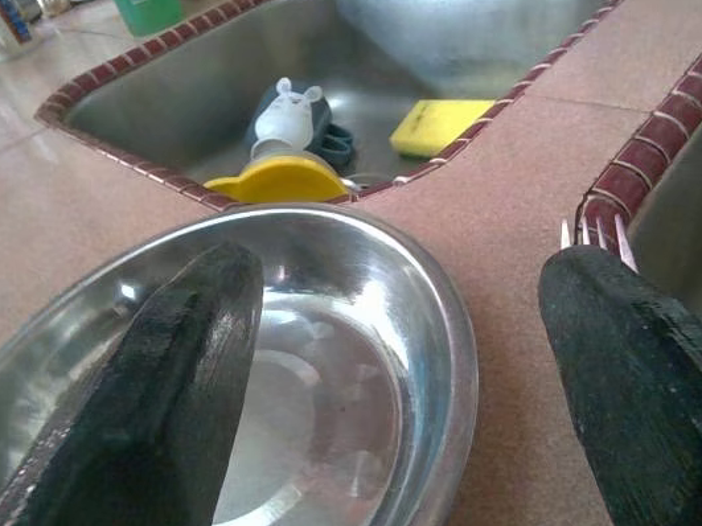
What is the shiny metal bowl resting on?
The bowl is on the pinkish tiled countertop, next to the sink.
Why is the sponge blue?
It isn't blue; it's yellow.
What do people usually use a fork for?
A fork is normally used for picking up and eating food.
Would you say the spot at (696, 360) or the spot at (83, 89) is farther from the camera?
spot at (83, 89)
Need depth of the bowl @ (288, 365) from the camera. (Unit: m) Leave out the unit.
0.172
Work out how far the spot at (290, 439) is from the camera's viewpoint. (Unit: m) Leave out the unit.
0.154
